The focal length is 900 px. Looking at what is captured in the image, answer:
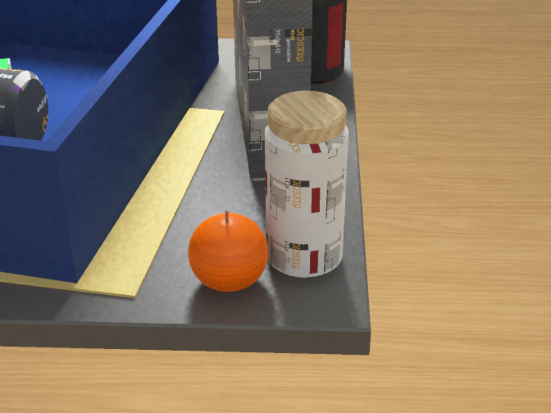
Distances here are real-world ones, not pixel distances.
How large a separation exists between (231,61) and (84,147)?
1.238 feet

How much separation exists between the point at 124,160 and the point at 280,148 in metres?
0.18

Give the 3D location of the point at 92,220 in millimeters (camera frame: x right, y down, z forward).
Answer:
(-145, 11, 714)

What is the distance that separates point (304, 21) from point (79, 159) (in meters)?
0.22

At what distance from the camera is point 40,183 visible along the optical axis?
0.65m

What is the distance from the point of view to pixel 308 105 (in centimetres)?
65.2

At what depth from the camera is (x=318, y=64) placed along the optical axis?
961mm

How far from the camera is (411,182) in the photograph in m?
2.04

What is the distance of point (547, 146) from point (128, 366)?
117.3 cm

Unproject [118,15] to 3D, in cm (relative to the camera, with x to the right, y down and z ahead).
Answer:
(-17.5, -21.3, 100.1)

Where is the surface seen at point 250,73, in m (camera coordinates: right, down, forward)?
(-0.021, -0.112, 0.759)

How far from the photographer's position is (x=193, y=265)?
0.67 meters

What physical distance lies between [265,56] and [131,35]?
310 millimetres

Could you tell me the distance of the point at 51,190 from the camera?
0.65m

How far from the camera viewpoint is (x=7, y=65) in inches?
36.46

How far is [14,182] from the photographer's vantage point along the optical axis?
656mm

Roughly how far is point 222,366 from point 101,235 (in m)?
0.87

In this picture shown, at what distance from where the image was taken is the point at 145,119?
80.5cm
